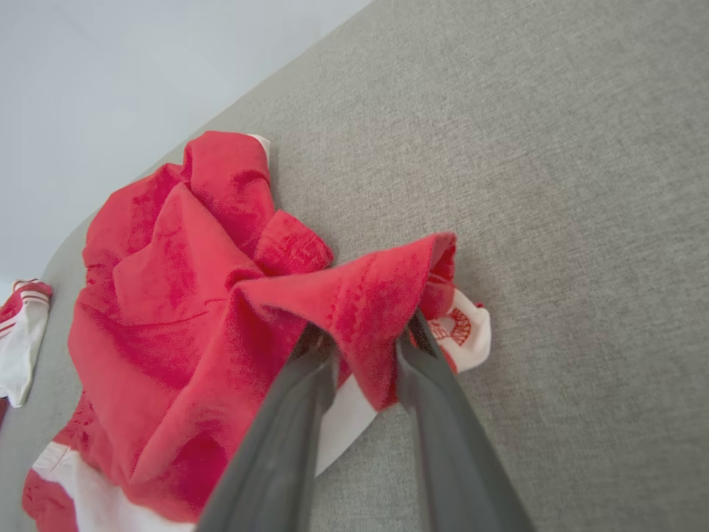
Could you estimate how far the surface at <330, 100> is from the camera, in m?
Estimated at 0.256 m.
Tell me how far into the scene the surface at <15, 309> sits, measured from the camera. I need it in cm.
Its depth is about 41.7 cm.
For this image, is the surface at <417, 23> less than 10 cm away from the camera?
no
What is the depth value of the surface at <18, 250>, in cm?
Estimated at 89.8 cm.
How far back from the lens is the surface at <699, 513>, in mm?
Maybe 82 mm.
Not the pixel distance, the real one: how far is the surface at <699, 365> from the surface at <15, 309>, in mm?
Looks like 585 mm.
